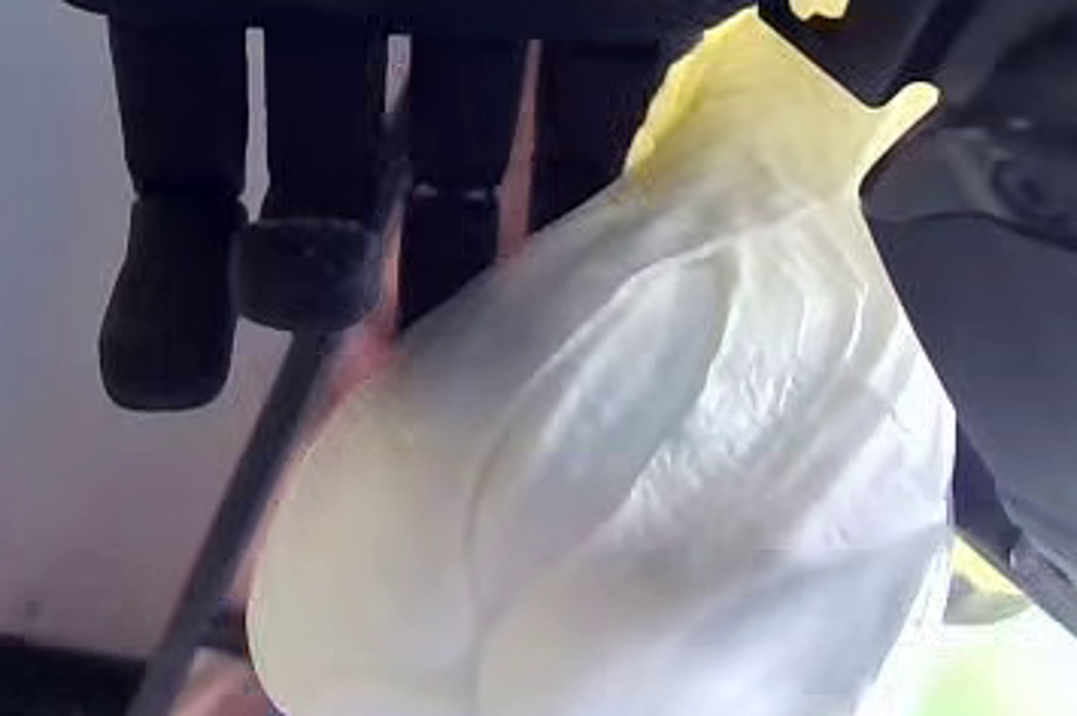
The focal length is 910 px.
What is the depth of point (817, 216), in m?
0.094
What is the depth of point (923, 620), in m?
0.088
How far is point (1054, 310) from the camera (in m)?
0.068
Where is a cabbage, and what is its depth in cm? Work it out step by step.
Position in the image: (635, 559)
Edges: (461, 296), (910, 704)
Span in the image = √((910 − 461)² + (704 − 296)²) = 607 px
True span ≈ 5.9 cm
Distance from the camera = focal length × true span ÷ span in the image = 910 × 5.9 ÷ 607 = 8.8 cm
